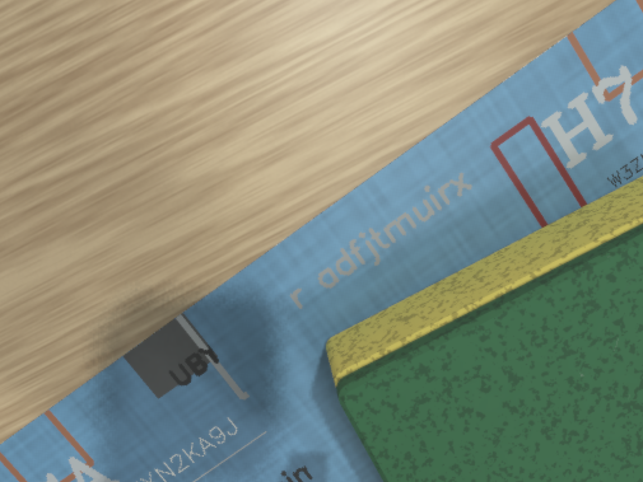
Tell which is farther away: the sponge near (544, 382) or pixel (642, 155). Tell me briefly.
The more distant is pixel (642, 155).

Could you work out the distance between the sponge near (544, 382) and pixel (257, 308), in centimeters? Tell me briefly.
Somewhere around 6.5 cm.

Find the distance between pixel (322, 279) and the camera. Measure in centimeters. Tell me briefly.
Looks like 12.8 cm.

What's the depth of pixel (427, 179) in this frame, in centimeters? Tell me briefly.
It's about 12.6 cm away.

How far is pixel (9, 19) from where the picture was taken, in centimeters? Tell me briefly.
Estimated at 11.4 cm.

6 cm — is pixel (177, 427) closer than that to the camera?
no

